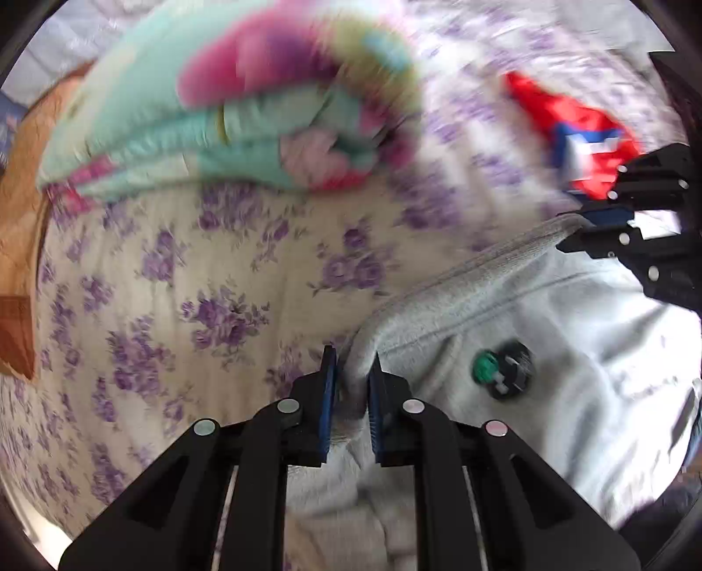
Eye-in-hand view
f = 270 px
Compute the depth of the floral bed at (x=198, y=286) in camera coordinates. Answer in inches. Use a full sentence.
The floral bed at (x=198, y=286) appears at a camera distance of 7.1 in.
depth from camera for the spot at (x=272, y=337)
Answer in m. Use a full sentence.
The camera is separated from the spot at (x=272, y=337) by 0.174 m.
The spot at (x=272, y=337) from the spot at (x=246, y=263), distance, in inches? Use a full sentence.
Going straight from the spot at (x=272, y=337) to the spot at (x=246, y=263) covers 2.2 in.
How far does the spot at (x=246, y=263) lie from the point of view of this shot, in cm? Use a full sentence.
From the viewpoint of this photo, the spot at (x=246, y=263) is 18.3 cm away.
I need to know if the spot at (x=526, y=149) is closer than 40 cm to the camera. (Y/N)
Y
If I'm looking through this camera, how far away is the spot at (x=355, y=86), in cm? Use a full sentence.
From the viewpoint of this photo, the spot at (x=355, y=86) is 13.6 cm away.
